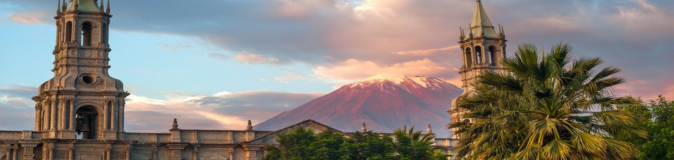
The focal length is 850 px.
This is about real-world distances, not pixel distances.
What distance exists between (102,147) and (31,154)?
16.6 feet

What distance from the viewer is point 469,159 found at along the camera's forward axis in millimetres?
32656

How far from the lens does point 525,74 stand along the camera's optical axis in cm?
3072

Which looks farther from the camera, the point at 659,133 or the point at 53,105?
the point at 53,105

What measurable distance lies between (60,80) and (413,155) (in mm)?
28749

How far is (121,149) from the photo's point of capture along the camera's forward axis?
64.9 m

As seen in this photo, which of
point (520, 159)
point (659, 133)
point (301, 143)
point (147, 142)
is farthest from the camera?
point (147, 142)

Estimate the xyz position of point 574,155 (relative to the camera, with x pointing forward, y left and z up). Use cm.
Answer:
(2838, -794, -253)

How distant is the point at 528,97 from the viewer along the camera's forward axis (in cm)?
3028

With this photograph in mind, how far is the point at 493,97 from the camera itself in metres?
31.7

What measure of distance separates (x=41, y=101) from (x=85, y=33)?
636 cm

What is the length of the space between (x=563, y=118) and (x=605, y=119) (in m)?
1.41

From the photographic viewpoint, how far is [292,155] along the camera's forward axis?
177 ft

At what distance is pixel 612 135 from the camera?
29.6 meters

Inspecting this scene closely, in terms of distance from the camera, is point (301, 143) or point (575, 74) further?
point (301, 143)

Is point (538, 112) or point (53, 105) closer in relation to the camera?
point (538, 112)

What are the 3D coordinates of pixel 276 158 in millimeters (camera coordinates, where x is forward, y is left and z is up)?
(55750, 3989, -5174)

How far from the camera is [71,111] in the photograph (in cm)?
6400

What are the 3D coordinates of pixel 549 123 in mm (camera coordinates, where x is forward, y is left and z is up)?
(28703, -7165, -1457)

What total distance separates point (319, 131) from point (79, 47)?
2007 cm

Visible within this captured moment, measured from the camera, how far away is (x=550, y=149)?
28.3 metres

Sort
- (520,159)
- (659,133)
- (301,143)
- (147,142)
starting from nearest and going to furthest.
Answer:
(520,159), (659,133), (301,143), (147,142)

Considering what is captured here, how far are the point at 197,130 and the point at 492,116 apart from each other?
39862 millimetres
